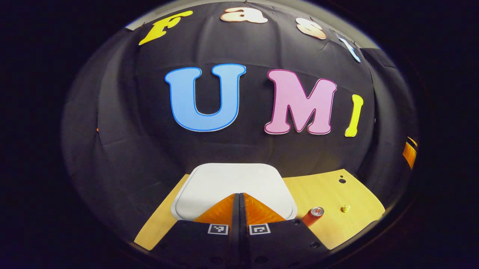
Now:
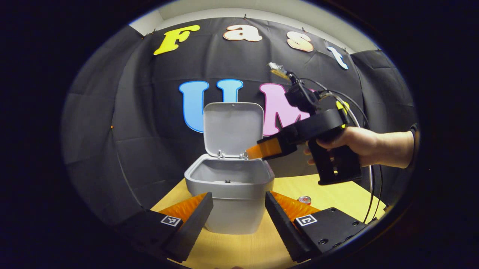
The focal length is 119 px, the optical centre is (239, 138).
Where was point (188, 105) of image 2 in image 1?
[176, 97]
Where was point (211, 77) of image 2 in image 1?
[205, 62]
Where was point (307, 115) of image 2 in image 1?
[323, 109]
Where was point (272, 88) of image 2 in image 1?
[283, 75]
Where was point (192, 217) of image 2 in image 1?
on the gripper
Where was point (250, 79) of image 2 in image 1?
[255, 63]
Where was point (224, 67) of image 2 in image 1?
[222, 50]
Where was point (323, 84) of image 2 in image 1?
[338, 75]
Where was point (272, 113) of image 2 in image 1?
[283, 105]
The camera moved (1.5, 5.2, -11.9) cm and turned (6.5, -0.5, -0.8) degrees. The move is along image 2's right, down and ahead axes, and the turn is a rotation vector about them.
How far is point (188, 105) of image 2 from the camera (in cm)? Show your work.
In image 1: (176, 97)
Lens distortion: too large to triangulate
Depth ≈ 55.7 cm
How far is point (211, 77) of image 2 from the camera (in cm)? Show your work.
In image 1: (205, 62)
Lens distortion: too large to triangulate
Depth ≈ 51.8 cm
